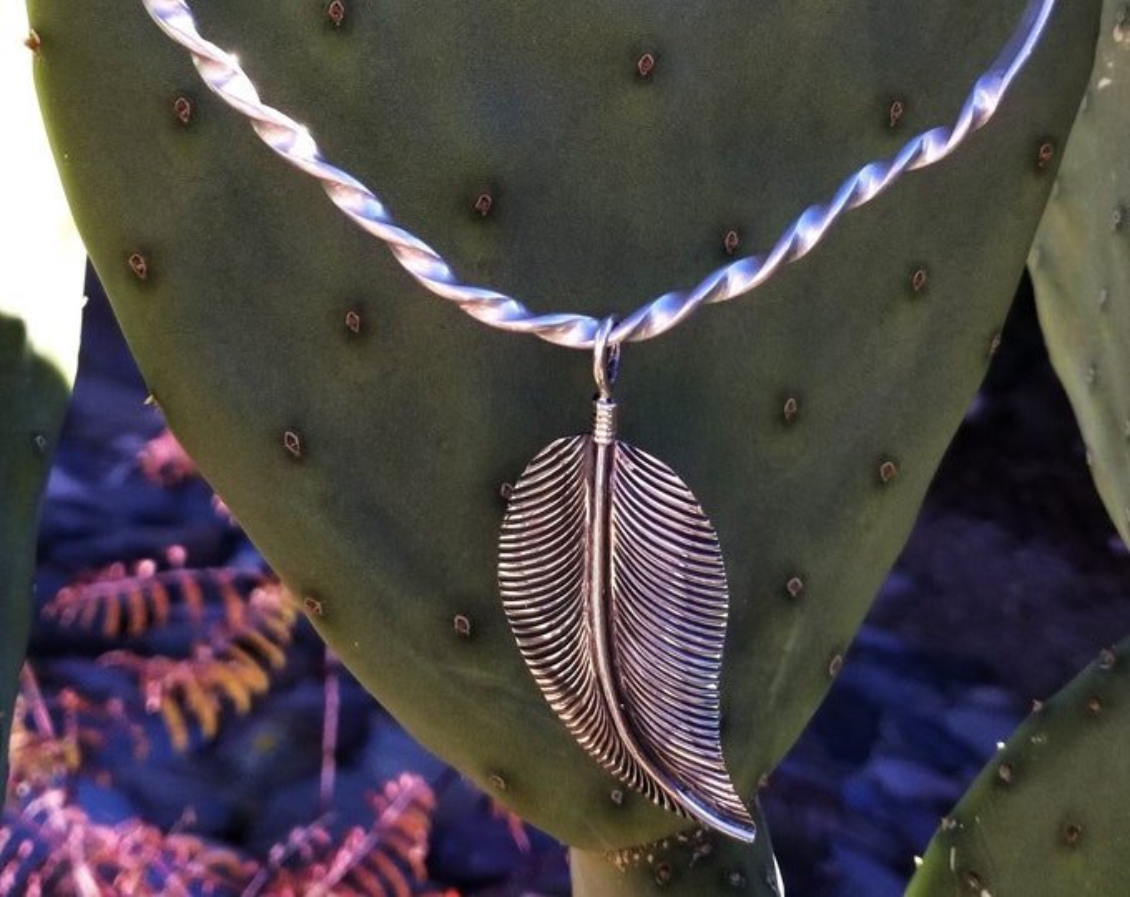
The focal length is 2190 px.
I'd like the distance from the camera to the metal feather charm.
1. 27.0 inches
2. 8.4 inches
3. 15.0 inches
2. 8.4 inches
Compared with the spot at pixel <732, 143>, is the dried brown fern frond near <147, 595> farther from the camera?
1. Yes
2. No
1. Yes
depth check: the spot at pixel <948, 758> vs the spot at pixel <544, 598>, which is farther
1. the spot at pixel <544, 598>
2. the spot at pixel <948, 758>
2. the spot at pixel <948, 758>
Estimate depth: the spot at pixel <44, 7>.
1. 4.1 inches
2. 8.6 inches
2. 8.6 inches
